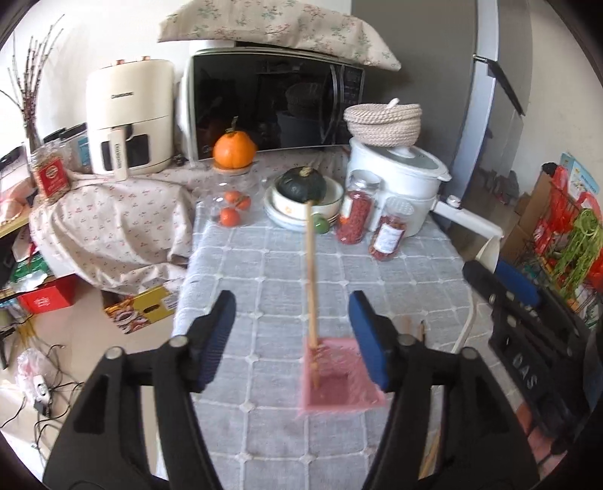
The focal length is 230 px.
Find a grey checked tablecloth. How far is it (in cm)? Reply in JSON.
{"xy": [264, 271], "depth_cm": 39.5}
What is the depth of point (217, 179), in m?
0.437
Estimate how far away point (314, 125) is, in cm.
55.5
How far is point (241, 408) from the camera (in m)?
0.218
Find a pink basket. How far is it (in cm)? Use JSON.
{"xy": [339, 392], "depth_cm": 24.1}
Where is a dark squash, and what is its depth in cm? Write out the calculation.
Pixel: (303, 185)
Edges: (276, 183), (326, 187)
Size in pixels = sqrt((326 - 276)^2 + (187 - 183)^2) = 50 px
Actual size ≈ 10.5 cm
Distance from the camera = focal length * actual size / size in pixels = 230 * 10.5 / 50 = 48.3 cm
